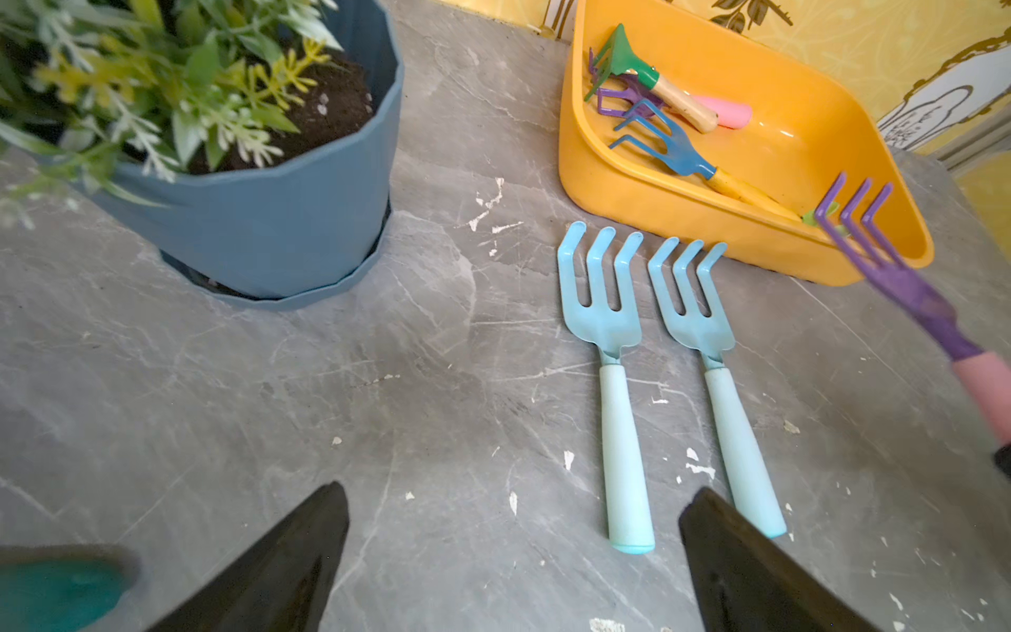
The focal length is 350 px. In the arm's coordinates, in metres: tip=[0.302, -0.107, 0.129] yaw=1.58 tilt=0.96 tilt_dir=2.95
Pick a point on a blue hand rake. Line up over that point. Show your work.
Blue hand rake: at (608, 327)
Where the gripper would land: (450, 501)
Offset right in the picture ≈ 0.112 m
Offset up in the picture ≈ 0.109 m
Picture right, in the arm's axes = (cos(yaw), sin(yaw)) = (cos(1.58), sin(1.58)) = (-0.009, 1.000)
Picture up, in the arm's axes = (-sin(yaw), cos(yaw)) = (-1.000, -0.009)
Move = offset right · picture right + offset up · picture up = 0.112 · (-0.009, 1.000) + 0.109 · (-1.000, -0.009) = (-0.110, 0.111) m
Target = tip + move = (0.302, -0.107) + (-0.110, 0.111) = (0.192, 0.004) m
Length of the move = √((-0.110)² + 0.111²) = 0.156 m
Lined up before moving (within 0.02 m)? 0.156 ≥ 0.02, so no
